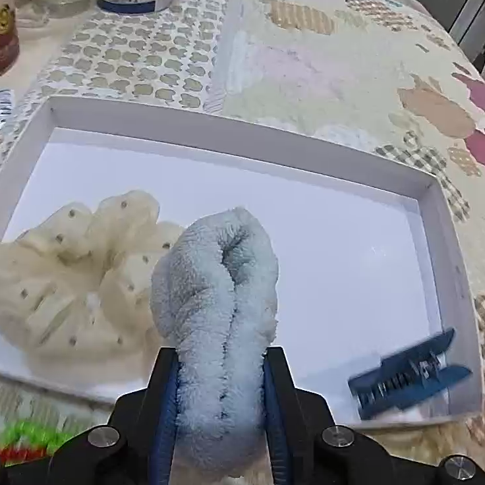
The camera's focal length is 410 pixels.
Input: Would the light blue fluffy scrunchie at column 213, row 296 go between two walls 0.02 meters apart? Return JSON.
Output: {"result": false}
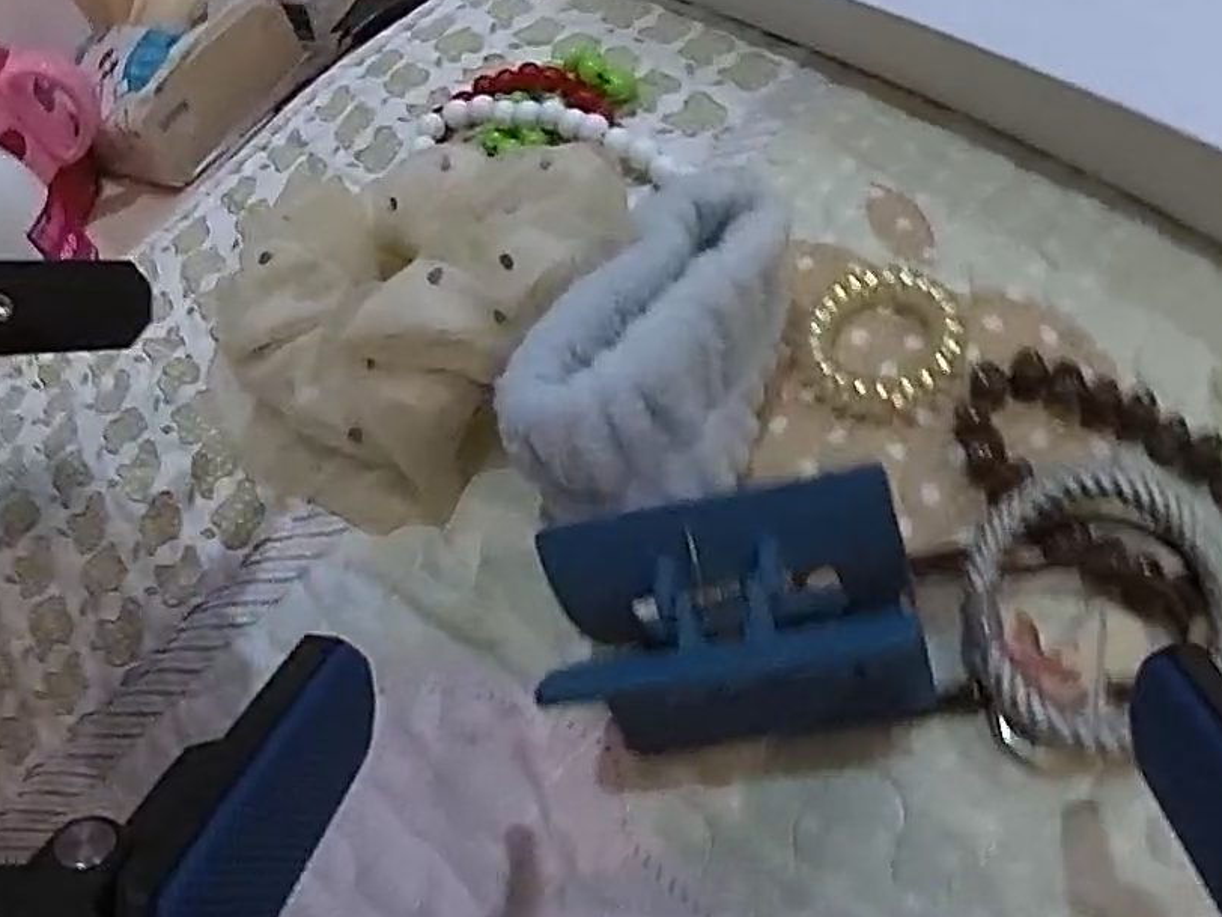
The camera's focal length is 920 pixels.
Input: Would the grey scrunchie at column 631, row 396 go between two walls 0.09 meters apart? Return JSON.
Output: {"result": true}
